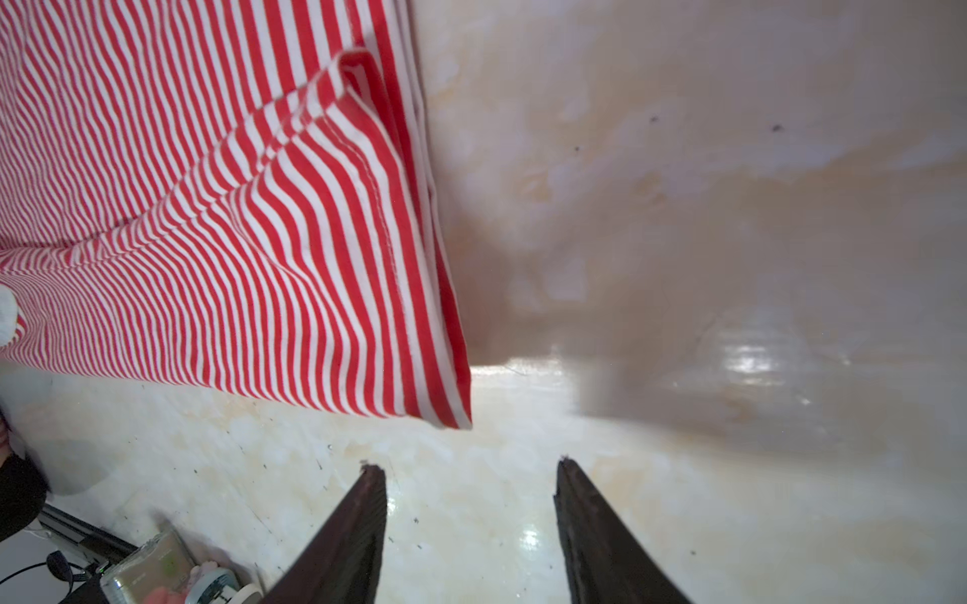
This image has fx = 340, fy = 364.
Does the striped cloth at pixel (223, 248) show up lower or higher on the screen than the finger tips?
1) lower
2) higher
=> 2
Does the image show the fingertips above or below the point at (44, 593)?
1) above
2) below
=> 1
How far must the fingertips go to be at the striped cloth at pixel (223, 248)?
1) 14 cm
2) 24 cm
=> 1
